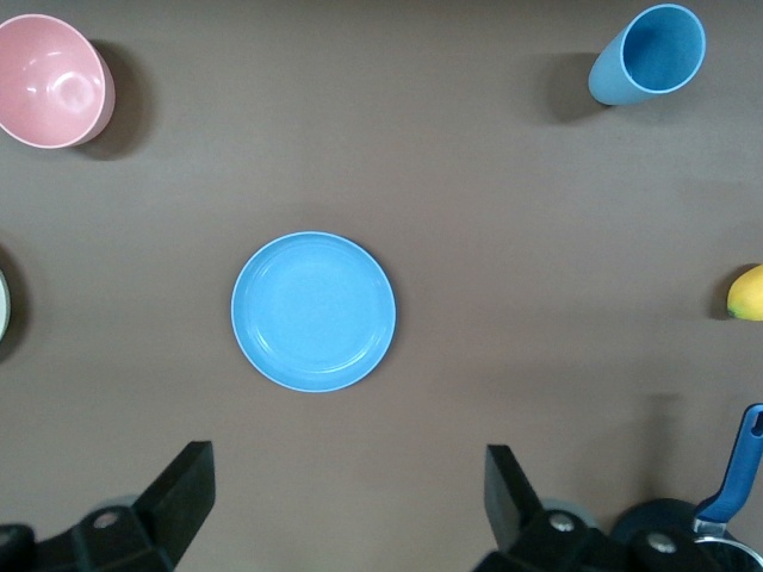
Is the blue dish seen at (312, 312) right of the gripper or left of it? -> The blue dish seen at (312, 312)? left.
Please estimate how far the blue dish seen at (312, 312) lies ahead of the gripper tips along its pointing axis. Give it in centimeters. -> It's 41.0 cm.
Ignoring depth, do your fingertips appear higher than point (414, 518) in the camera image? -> Yes.
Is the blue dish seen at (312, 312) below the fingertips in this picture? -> No.
